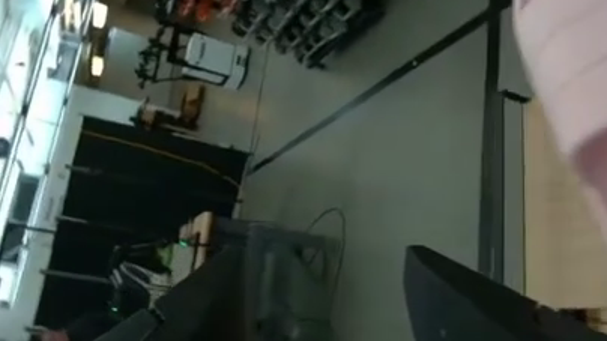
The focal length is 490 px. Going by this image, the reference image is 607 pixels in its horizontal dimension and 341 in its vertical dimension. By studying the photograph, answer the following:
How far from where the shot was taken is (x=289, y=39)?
3.506 m

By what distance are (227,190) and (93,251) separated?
1264 millimetres

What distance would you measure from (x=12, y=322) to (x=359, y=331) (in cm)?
278.5

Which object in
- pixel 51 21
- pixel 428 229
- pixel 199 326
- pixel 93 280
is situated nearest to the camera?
pixel 199 326

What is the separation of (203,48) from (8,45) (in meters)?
1.908

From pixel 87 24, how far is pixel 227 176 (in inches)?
85.66

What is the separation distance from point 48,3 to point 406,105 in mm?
4021

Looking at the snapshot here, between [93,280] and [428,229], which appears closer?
[428,229]

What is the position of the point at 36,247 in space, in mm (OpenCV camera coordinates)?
(-2193, 630, 3866)

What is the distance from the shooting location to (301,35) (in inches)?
134.20

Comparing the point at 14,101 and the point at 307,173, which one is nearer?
the point at 307,173

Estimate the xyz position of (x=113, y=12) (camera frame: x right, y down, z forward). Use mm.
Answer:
(-1963, -1625, 4963)

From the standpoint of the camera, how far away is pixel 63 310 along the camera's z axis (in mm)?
3607

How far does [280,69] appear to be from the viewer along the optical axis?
460.9 centimetres

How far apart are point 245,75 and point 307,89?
1.732 m

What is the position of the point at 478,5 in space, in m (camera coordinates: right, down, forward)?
(0.796, -0.753, 2.272)

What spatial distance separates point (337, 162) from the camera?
10.272 ft

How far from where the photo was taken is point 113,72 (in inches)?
195.33

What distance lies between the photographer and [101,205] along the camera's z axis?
13.139 feet

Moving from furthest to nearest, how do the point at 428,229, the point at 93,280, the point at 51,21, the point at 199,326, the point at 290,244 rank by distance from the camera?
the point at 51,21, the point at 93,280, the point at 290,244, the point at 428,229, the point at 199,326

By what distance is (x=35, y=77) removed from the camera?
4622 millimetres

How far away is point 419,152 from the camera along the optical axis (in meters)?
2.395

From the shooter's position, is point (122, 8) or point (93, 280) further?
point (122, 8)
